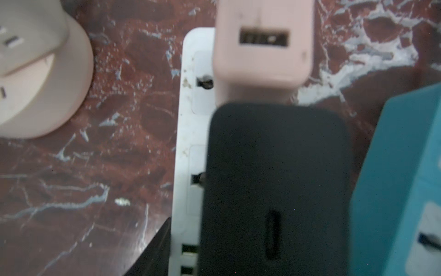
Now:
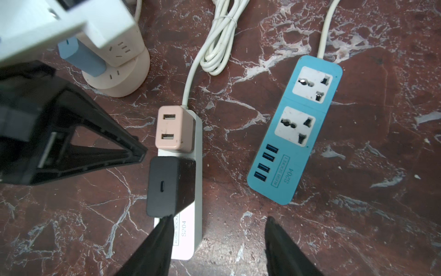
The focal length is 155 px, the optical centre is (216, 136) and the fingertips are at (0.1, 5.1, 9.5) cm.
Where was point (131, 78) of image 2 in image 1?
[48, 97]
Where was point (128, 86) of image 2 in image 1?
[46, 116]
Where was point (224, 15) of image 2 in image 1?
out of view
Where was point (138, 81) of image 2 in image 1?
[69, 104]
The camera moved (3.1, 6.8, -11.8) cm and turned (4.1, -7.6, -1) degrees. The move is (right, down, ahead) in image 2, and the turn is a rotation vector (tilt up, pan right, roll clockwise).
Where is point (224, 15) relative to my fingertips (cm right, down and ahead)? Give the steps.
In image 1: out of view, so can't triangulate
Depth ≈ 21.7 cm
Right of the camera ≈ 1.0 cm
Down from the camera ≈ -15.8 cm
Offset = (right, down, depth) − fingertips = (1.0, -15.8, 21.7) − (0.1, 5.1, 9.5) = (0.9, -20.9, 12.2) cm
Is that point where the fingertips would close? no
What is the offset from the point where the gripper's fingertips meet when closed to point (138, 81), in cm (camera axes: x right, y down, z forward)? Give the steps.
In image 1: (69, 104)
Lens distortion: small, but non-square pixels can throw off triangulation
Depth ≈ 24.4 cm
Right of the camera ≈ -12.2 cm
Down from the camera ≈ -8.0 cm
Offset = (right, down, depth) − fingertips = (-12.2, -8.0, 24.4) − (0.1, 5.1, 9.5) = (-12.3, -13.1, 14.9) cm
Is that point where the fingertips would close? no
